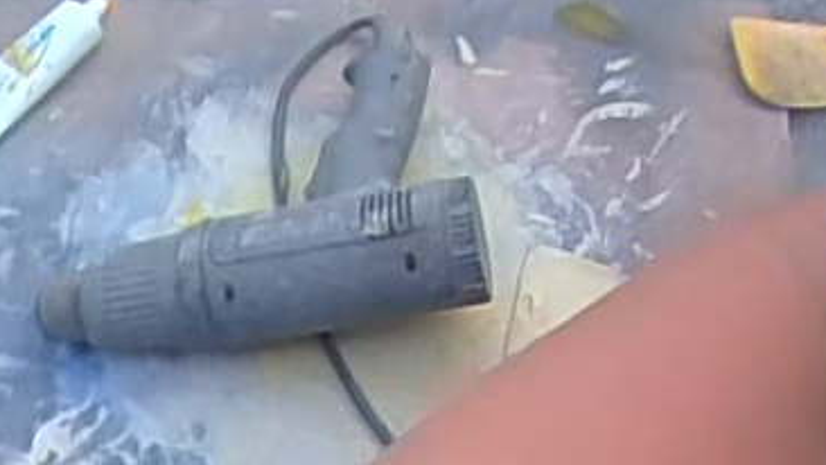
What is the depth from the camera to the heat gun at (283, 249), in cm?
75.1
